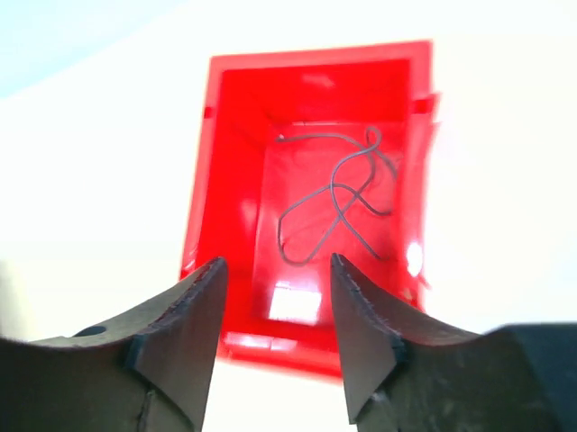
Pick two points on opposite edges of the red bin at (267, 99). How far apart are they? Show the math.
Real span ≈ 16.8 cm
Edges: (294, 367), (319, 50)
Apparent span = √((319 − 294)² + (367 − 50)²) = 318 px
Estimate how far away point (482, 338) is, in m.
0.04
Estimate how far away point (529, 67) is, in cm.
22.9
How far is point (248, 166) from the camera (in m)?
0.24
